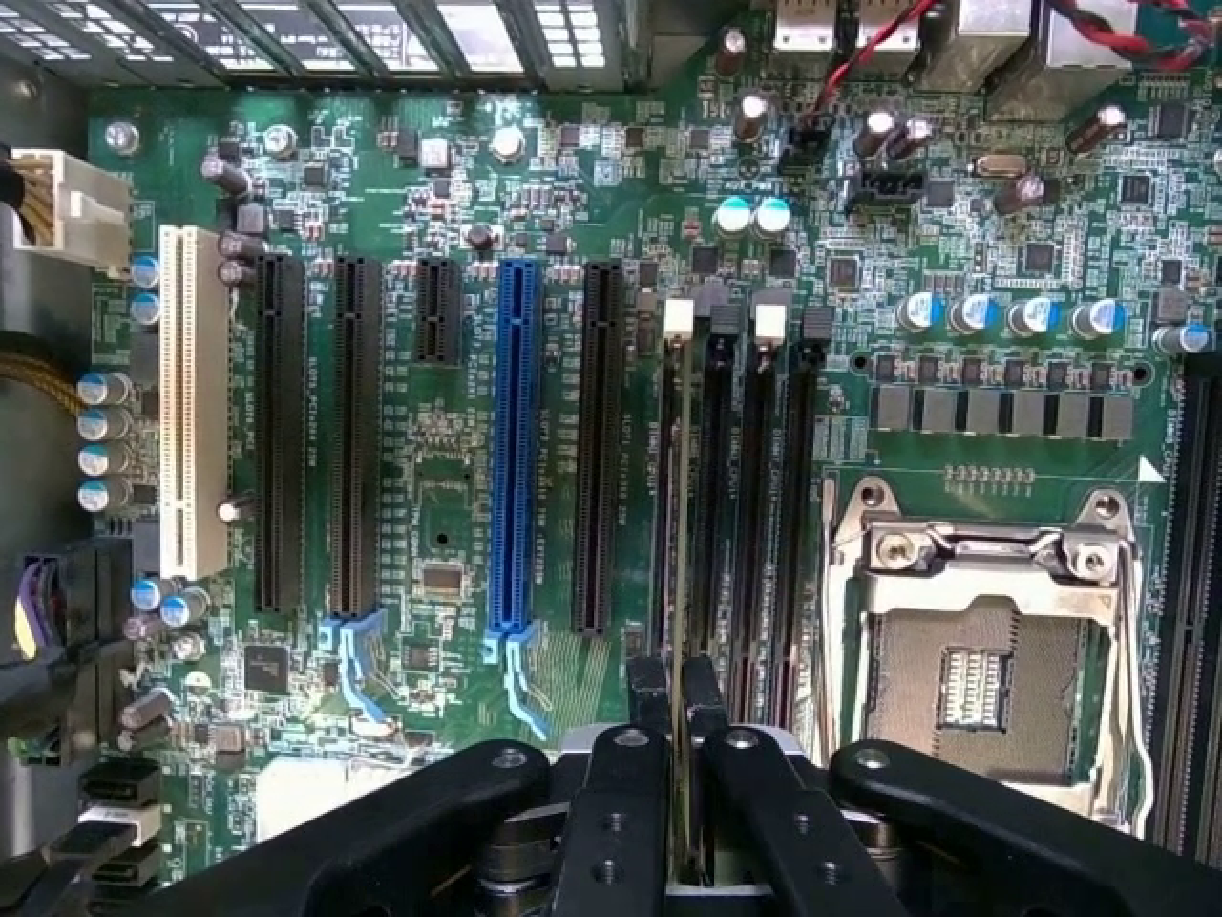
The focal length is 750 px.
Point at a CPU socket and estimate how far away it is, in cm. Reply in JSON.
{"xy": [984, 660], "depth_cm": 18.4}
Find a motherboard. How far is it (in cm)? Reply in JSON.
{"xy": [442, 478], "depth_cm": 19.3}
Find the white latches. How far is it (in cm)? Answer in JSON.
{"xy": [676, 316], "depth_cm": 16.8}
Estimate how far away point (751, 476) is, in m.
0.184
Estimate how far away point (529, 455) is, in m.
0.184
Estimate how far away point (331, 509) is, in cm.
18.9
